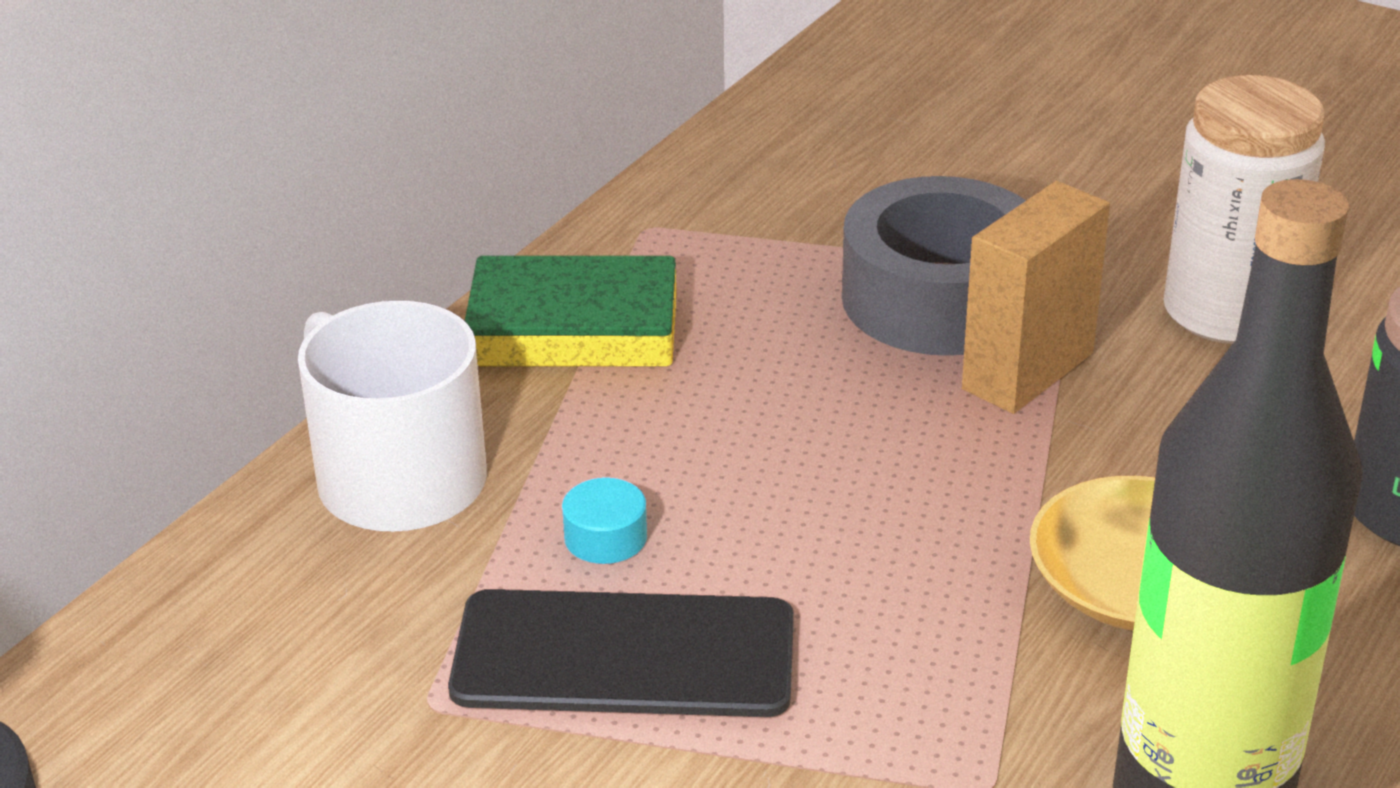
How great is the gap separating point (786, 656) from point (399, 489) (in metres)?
0.216

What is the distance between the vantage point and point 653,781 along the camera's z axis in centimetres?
96.5

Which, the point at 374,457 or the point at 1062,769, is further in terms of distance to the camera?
the point at 374,457

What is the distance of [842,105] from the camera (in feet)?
4.760

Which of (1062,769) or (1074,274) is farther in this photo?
(1074,274)

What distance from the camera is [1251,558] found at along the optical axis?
0.823 m

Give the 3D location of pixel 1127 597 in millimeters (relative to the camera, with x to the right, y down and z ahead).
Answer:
(204, 97, 1051)

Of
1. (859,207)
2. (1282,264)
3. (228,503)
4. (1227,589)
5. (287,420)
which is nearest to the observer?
(1282,264)

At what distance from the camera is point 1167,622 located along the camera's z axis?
86.4 centimetres

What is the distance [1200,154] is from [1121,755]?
37.7cm

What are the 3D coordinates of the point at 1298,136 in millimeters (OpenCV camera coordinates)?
(312, -134, 1147)

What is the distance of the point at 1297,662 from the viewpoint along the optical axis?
0.859 meters

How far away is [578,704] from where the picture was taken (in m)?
0.994

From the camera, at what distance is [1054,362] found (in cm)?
118.5

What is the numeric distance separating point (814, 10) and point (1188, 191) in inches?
81.53

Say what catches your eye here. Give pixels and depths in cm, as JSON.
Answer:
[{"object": "jar", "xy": [1226, 190], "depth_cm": 116.6}]

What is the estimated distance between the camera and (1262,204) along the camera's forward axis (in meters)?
0.774

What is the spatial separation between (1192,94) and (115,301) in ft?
2.321
